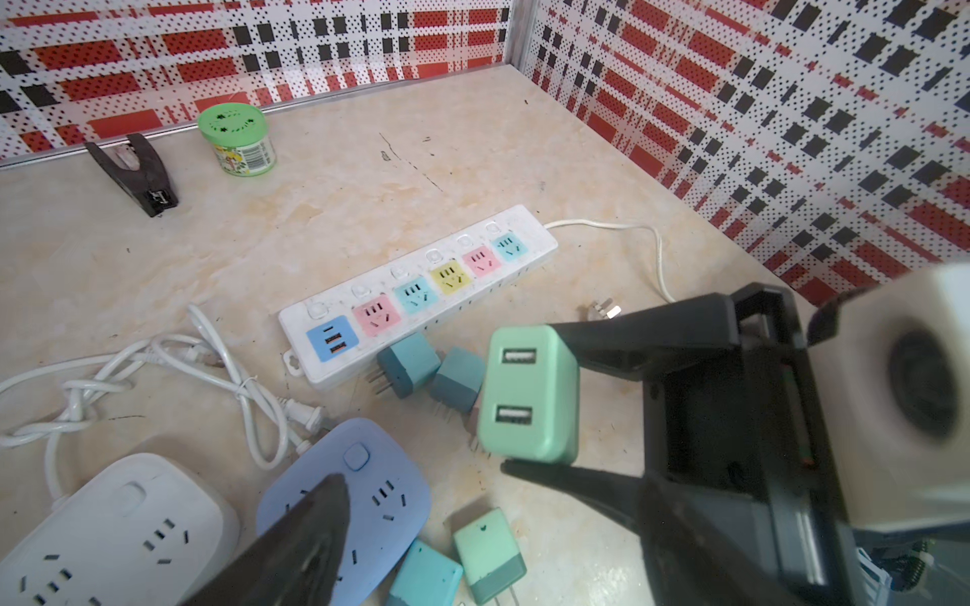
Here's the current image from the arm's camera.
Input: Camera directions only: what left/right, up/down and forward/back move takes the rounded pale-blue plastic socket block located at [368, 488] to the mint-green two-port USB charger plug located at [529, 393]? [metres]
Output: 0.103 right, then 0.101 up, then 0.141 back
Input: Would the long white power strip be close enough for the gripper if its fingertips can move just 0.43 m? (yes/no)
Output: yes
